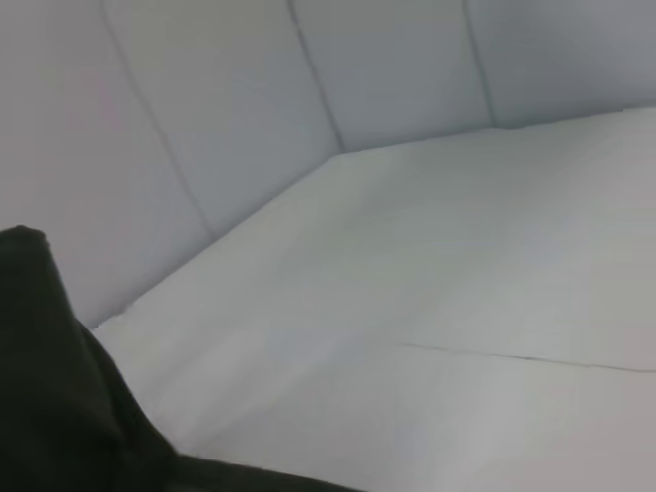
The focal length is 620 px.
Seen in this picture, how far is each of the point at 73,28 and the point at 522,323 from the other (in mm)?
799

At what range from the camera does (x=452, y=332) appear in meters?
0.572

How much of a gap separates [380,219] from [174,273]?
38.6 cm

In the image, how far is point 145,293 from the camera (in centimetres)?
105.9

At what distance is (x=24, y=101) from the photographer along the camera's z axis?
91.2 cm

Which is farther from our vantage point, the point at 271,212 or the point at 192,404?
the point at 271,212

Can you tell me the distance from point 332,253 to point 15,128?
495 mm

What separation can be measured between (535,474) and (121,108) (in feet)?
2.820

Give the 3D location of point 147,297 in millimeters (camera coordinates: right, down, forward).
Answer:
(-302, 81, 1008)

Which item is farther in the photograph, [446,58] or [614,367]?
[446,58]

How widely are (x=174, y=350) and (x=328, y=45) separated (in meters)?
0.711

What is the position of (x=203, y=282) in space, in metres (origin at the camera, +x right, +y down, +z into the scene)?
(-0.203, 0.054, 0.965)

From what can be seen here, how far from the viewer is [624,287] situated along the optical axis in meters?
0.534

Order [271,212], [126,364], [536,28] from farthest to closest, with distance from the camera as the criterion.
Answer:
[271,212] > [536,28] > [126,364]

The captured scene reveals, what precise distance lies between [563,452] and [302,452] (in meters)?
0.201

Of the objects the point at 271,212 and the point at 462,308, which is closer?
the point at 462,308

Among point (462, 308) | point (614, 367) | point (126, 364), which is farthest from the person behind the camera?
point (126, 364)

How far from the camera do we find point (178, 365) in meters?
0.737

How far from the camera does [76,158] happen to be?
38.19 inches

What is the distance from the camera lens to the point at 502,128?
1.081 metres

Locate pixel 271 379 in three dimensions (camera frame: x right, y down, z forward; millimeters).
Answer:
(-63, 132, 620)

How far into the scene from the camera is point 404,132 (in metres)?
1.220

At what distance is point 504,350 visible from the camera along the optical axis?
0.518 meters
